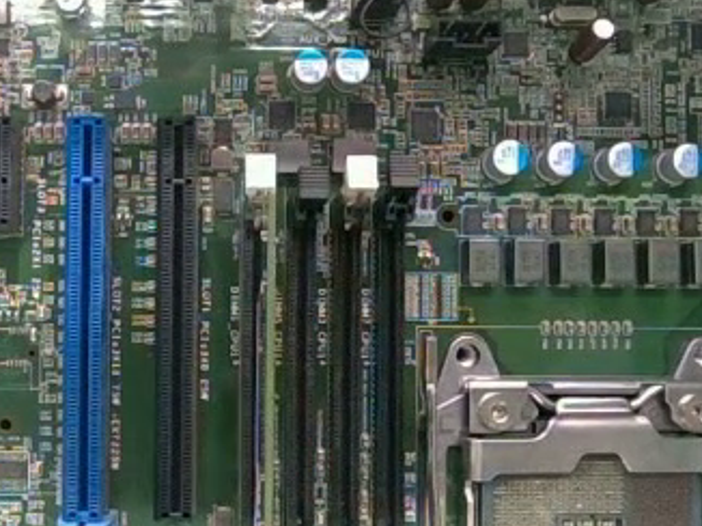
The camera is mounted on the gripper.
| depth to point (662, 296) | 8.4 in |
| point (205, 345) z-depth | 7.7 in |
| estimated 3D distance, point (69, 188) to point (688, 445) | 6.1 in |
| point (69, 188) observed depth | 7.4 in |
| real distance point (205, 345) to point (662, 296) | 4.3 in |
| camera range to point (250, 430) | 7.7 in |
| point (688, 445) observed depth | 8.1 in |
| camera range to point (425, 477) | 7.9 in |
